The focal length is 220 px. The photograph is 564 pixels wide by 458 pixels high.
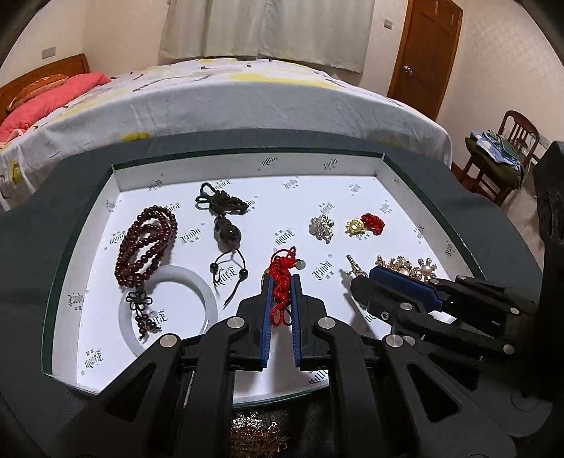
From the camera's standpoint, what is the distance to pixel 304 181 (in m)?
0.24

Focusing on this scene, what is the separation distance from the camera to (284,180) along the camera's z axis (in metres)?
0.23

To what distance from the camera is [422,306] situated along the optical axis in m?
0.09

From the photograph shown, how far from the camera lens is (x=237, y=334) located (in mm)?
72

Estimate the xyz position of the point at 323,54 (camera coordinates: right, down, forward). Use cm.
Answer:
(32.3, -136.1, 128.4)

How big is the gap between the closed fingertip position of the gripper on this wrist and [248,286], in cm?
2.6

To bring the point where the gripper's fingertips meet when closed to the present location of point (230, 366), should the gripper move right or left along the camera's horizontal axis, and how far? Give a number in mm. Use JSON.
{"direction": "left", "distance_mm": 17}

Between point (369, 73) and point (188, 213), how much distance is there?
82.54 inches

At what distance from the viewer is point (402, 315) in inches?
3.39

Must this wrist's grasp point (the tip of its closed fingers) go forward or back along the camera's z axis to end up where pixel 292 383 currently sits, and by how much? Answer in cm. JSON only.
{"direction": "back", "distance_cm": 3.1}

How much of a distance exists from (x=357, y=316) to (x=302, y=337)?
78 mm

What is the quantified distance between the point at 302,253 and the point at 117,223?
0.17 meters

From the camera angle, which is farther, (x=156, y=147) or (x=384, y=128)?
(x=384, y=128)

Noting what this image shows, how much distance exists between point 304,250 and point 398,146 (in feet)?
1.48

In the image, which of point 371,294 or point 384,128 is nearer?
point 371,294

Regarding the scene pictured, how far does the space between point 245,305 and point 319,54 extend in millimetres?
1854

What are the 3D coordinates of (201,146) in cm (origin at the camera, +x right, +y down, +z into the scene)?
(-12.8, -12.9, 31.1)

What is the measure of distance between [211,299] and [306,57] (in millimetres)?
1805

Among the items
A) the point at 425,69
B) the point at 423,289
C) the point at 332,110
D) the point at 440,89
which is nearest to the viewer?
the point at 423,289

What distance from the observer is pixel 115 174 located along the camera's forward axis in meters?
0.18

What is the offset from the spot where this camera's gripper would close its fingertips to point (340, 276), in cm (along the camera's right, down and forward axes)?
(4.4, 0.2, 2.6)

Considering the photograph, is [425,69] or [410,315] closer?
[410,315]

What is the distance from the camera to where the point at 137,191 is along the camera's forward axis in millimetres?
195

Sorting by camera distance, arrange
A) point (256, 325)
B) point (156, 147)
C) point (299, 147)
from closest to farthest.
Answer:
1. point (256, 325)
2. point (299, 147)
3. point (156, 147)

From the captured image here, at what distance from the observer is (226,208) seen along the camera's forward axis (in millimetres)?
187

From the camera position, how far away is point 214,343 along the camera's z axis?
6.5cm

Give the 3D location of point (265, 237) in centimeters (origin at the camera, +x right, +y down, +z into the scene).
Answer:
(-1.4, 0.8, 17.3)
